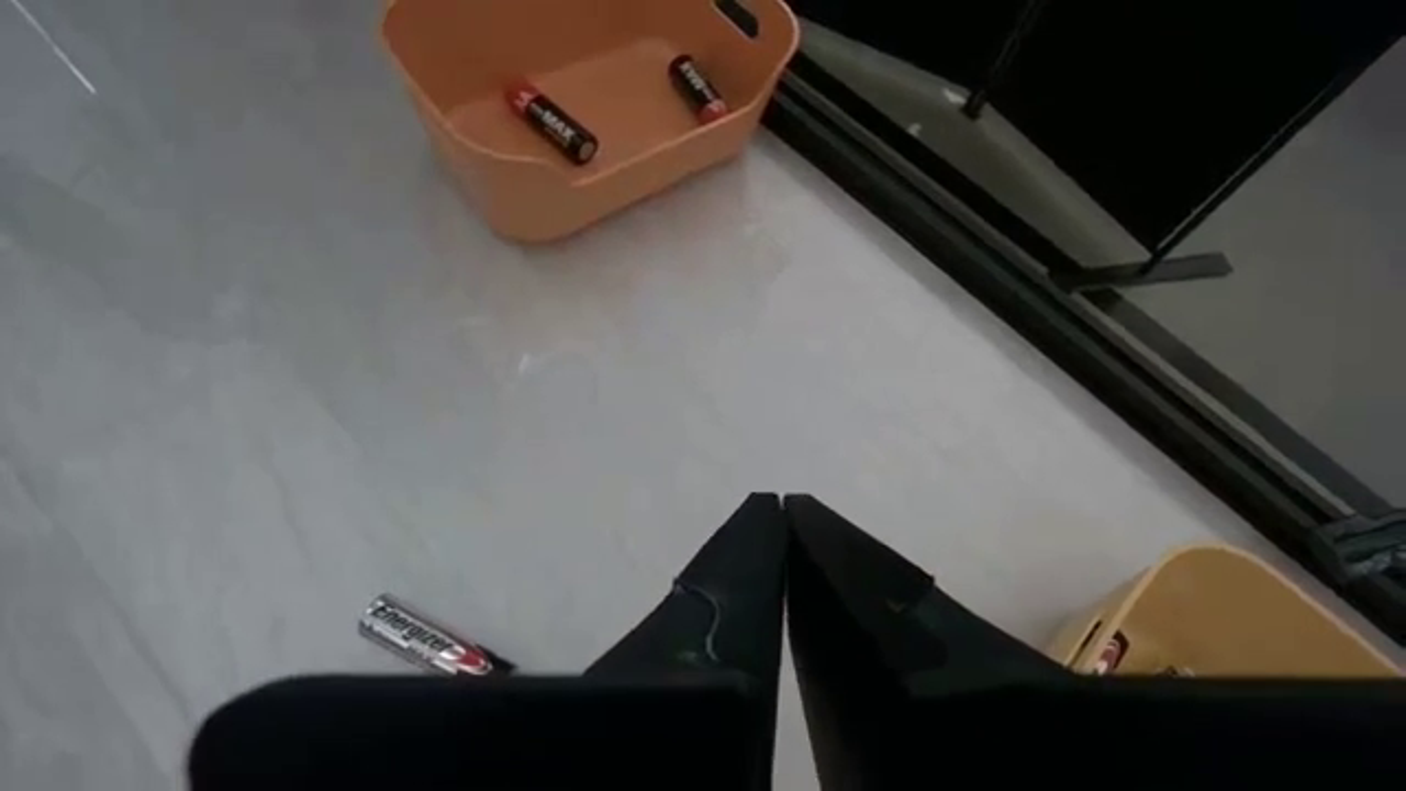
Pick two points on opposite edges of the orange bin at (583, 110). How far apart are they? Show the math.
Physical size ≈ 13.6 cm
Edges: (425, 121), (759, 121)
Apparent size = 759 - 425 = 334 px
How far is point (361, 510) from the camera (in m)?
0.24
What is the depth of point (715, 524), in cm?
25.4
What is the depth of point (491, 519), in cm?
24.3
